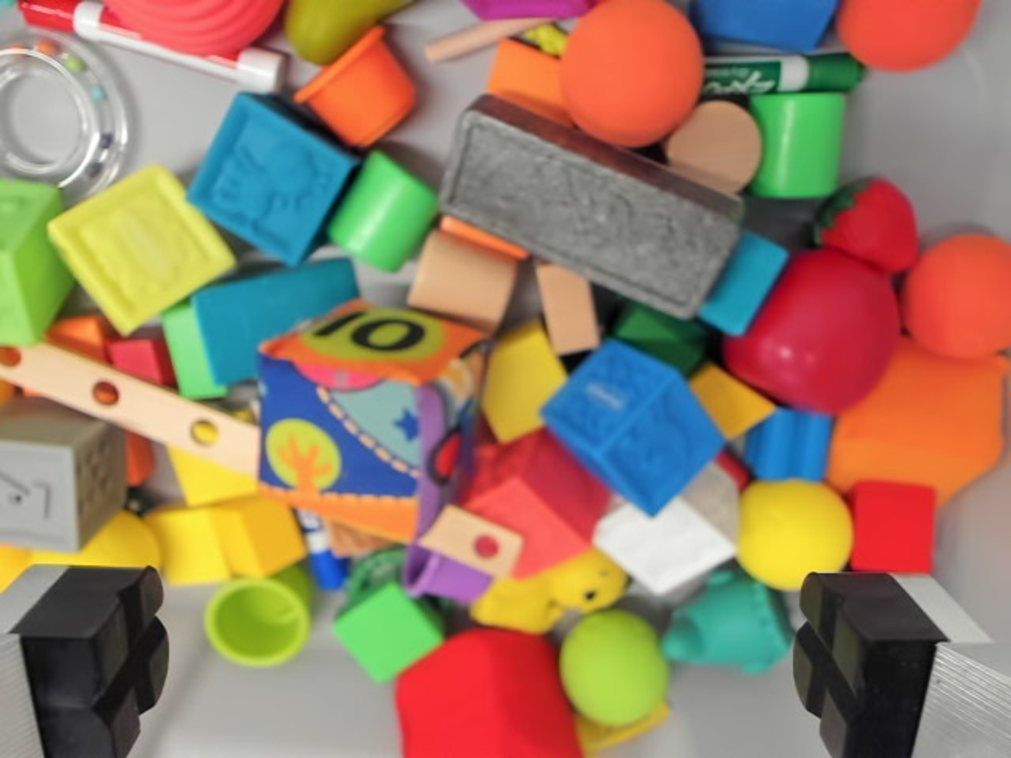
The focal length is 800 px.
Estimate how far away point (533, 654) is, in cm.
45.5
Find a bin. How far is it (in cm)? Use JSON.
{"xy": [981, 142], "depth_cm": 40.7}
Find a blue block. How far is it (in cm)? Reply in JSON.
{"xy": [632, 424], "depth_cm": 35.4}
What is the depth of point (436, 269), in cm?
38.2
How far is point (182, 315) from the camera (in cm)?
38.1
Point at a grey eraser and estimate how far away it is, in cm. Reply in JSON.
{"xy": [593, 201], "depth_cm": 34.1}
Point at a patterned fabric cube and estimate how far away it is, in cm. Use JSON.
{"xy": [372, 414], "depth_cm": 32.4}
